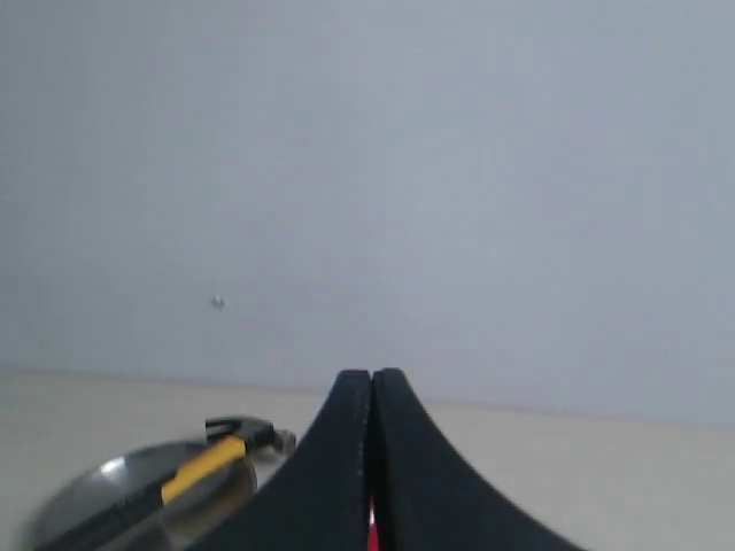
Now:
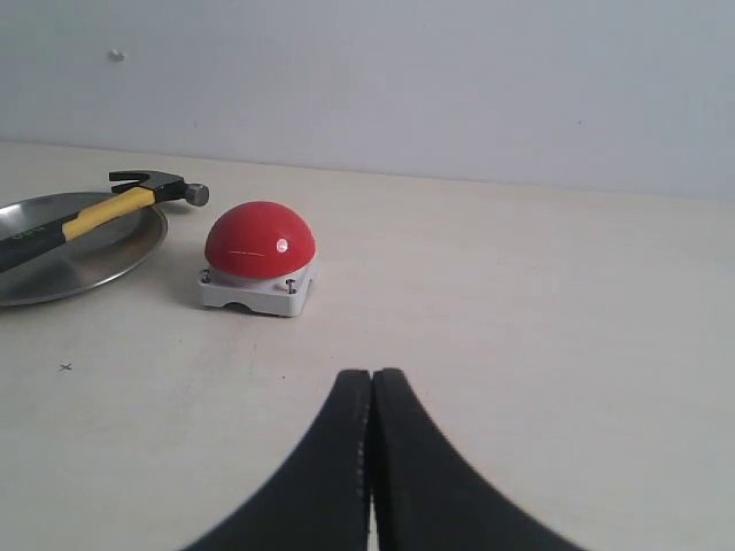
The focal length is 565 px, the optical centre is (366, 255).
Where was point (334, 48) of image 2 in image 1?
[412, 294]
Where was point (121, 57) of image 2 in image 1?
[222, 304]
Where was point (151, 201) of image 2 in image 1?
[242, 454]
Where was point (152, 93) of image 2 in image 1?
[248, 337]
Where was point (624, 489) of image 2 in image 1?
out of view
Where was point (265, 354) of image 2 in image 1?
out of view
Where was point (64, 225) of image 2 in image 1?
[163, 486]
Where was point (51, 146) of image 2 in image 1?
[156, 386]
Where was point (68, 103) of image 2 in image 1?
[175, 348]
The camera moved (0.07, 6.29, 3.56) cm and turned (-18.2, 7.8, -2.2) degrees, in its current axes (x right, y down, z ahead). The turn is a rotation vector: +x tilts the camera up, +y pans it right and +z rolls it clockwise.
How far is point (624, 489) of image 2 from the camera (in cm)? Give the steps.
Match in image 1: out of view, so can't triangulate
Depth ≈ 33.1 cm
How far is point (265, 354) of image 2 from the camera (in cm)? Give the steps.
Match in image 1: out of view, so can't triangulate
Depth ≈ 42.6 cm
